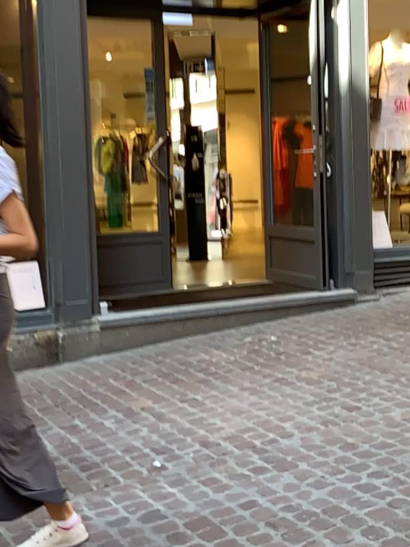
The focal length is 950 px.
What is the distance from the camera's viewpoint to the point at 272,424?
4472 millimetres

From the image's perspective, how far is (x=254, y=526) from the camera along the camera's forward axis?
3.31 meters

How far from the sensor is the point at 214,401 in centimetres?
497

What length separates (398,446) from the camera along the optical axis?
13.0 ft
